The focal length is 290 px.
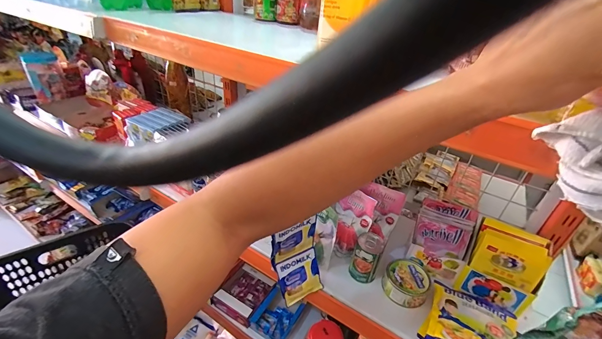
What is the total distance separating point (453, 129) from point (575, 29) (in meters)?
0.09

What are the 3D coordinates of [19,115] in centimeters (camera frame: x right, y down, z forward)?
(-92.0, -17.6, 94.8)

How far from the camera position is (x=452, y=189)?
79.6 cm

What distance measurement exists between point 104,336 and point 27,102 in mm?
1176

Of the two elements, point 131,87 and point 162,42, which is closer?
point 162,42

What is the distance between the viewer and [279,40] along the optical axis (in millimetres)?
657

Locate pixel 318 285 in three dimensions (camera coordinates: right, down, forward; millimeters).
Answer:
(32, 214, 533)

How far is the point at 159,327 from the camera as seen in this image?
0.518 feet

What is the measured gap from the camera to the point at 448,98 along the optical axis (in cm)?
18.7

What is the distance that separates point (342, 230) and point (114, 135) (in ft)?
2.28

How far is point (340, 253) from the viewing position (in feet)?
1.98

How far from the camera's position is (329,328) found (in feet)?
2.40

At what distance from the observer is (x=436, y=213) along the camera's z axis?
566 mm

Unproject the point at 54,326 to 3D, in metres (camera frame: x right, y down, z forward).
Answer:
(-0.112, 0.071, 0.131)

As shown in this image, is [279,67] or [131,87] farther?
[131,87]

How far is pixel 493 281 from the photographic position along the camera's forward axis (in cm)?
51.4

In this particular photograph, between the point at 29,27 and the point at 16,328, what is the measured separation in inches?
72.45

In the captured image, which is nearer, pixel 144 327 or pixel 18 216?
pixel 144 327

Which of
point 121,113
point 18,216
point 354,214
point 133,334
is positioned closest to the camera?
point 133,334

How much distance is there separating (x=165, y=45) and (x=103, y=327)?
440 mm

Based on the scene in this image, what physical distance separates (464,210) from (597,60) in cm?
42.5

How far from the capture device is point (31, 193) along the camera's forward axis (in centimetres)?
153.2

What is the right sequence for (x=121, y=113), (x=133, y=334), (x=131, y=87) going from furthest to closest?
1. (x=131, y=87)
2. (x=121, y=113)
3. (x=133, y=334)
